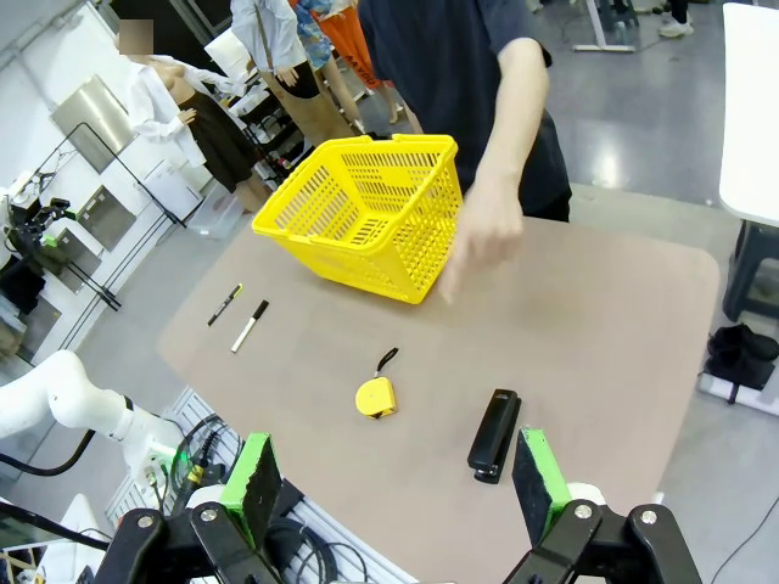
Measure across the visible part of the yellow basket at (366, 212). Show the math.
Real span ≈ 27.4 cm
Edges: (337, 282), (379, 142)
Apparent span = √((379 - 337)² + (282 - 142)²) = 146 px
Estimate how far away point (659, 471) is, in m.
0.427
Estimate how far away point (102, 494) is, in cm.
223.3
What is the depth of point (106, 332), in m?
3.468
